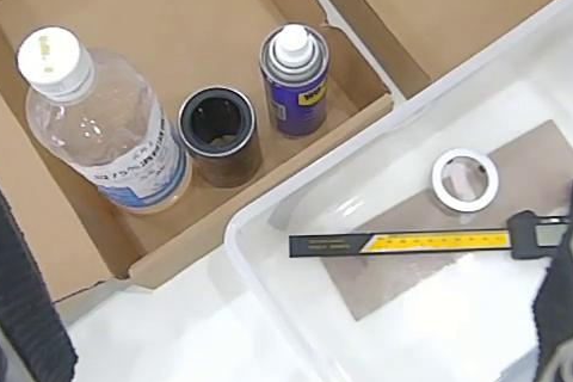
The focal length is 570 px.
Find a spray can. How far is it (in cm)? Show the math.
Position in the image: (295, 80)
Edge pixels: (264, 80), (328, 80)
Apparent size = 328 - 264 = 64 px
Physical size ≈ 4.0 cm
Depth = focal length × physical size / apparent size = 570 × 4.0 / 64 = 35.6 cm
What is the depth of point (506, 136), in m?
0.448
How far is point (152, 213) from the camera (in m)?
0.414
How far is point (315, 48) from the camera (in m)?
0.351
